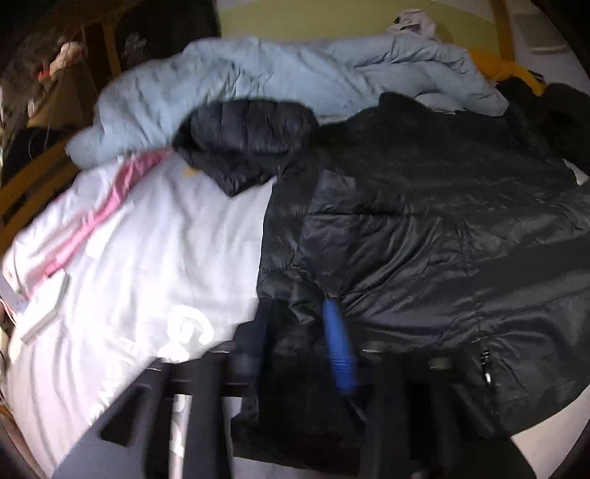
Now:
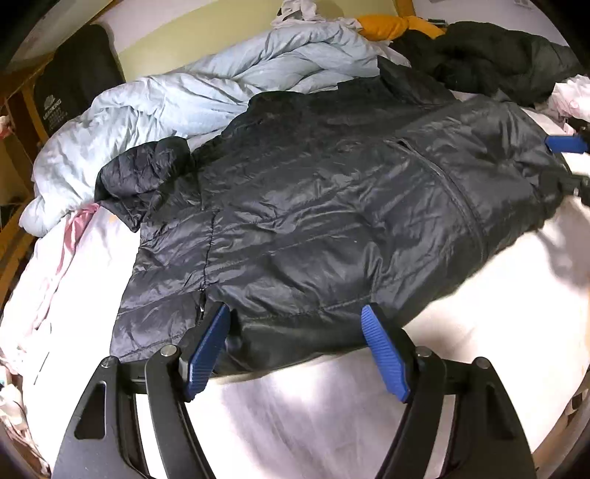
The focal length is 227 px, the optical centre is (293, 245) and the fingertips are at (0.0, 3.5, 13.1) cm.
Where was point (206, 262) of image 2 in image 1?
[471, 294]
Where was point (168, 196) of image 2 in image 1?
[314, 166]
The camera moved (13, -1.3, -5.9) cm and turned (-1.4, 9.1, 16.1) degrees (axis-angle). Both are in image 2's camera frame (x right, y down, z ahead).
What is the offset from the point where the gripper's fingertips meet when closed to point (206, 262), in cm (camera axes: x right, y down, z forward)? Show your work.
Match in image 1: (471, 294)
Lens distortion: too large to triangulate
Estimated depth: about 15.5 cm
Right of the camera: about -6.3 cm
Down from the camera: about 1.2 cm
Offset = (right, down, depth) - fingertips = (-6.3, 1.2, 15.5) - (0.0, 3.5, 13.1) = (-6.3, -2.3, 2.4) cm
Is that point where the fingertips would close? no
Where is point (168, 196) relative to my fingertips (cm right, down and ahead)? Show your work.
Match in image 1: (314, 166)
Lens distortion: too large to triangulate
Estimated depth: about 26.7 cm
Right of the camera: about -16.8 cm
Down from the camera: about -6.6 cm
Offset = (right, down, depth) - fingertips = (-16.8, -6.6, 26.7) - (0.0, 3.5, 13.1) = (-16.8, -10.1, 13.6) cm
Is that point where the fingertips would close? no
